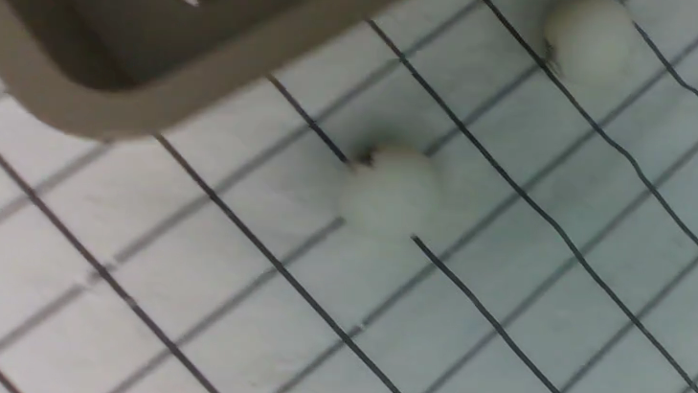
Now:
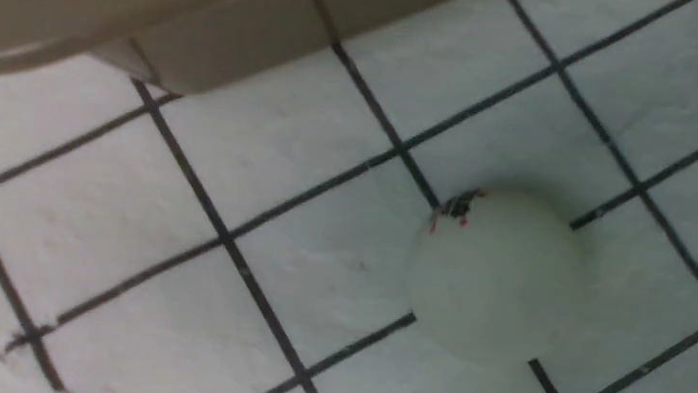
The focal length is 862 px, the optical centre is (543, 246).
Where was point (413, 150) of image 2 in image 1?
[320, 124]
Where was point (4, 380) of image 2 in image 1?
[91, 300]
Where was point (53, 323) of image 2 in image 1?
[113, 262]
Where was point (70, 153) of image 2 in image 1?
[95, 154]
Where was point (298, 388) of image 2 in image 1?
[278, 274]
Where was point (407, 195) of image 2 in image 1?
[322, 152]
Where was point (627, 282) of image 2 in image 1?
[461, 184]
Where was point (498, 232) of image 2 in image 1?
[390, 169]
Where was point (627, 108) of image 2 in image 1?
[444, 77]
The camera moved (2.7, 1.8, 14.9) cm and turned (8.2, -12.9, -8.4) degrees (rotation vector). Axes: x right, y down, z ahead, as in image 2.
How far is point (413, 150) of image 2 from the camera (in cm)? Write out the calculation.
Match in image 1: (320, 124)
Lens distortion: small
Corrected for the turn = (320, 124) rotated by (-8.2, 12.9, 8.4) degrees = (530, 234)
Disparity in x = 530 - 413 = 117 px
Pixels from centre = 530 - 543 = -13 px
Depth = (focal length × move right - pixels from centre × move ahead) / disparity = (862 × 2.7 - (-13) × 14.9) / 117 = (2327.4 - (-193.7)) / 117 = 2521.1 / 117 = 21.5 cm
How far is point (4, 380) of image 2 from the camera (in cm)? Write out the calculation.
Match in image 1: (91, 300)
Lens distortion: small
Corrected for the turn = (91, 300) rotated by (-8.2, 12.9, 8.4) degrees = (300, 367)
Disparity in x = 300 - 4 = 296 px
Pixels from centre = 300 - 543 = -243 px
Depth = (focal length × move right - pixels from centre × move ahead) / disparity = (862 × 2.7 - (-243) × 14.9) / 296 = (2327.4 - (-3620.7)) / 296 = 5948.1 / 296 = 20.1 cm
